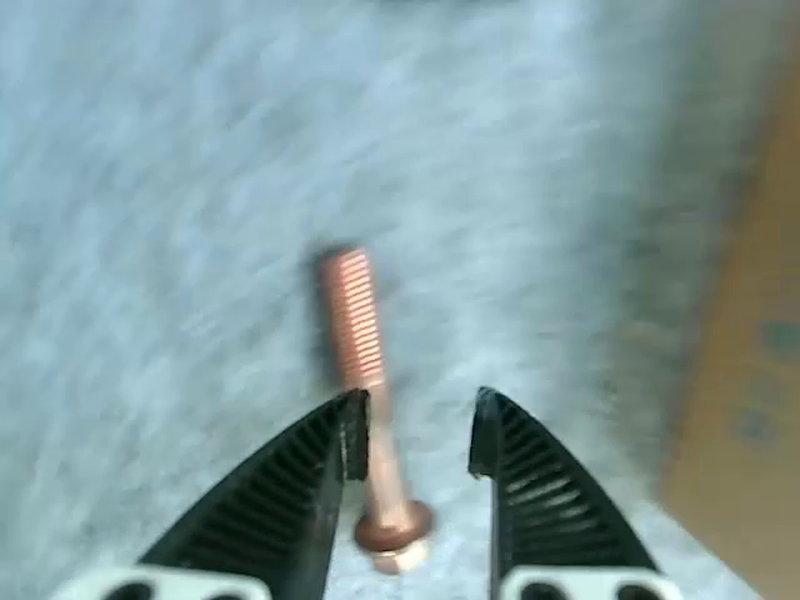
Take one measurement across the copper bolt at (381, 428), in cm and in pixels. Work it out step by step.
Physical span: about 7.9 cm
Endpoints: (360, 250), (399, 572)
Apparent span = sqrt((399 - 360)^2 + (572 - 250)^2) = 324 px
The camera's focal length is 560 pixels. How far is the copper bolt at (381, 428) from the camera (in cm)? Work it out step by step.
Depth = focal length * physical span / apparent span = 560 * 7.9 / 324 = 13.7 cm
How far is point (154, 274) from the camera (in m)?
0.116
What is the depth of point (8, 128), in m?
0.103
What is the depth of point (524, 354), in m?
0.146
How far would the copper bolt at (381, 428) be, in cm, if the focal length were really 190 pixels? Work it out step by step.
Depth = focal length * physical span / apparent span = 190 * 7.9 / 324 = 4.6 cm
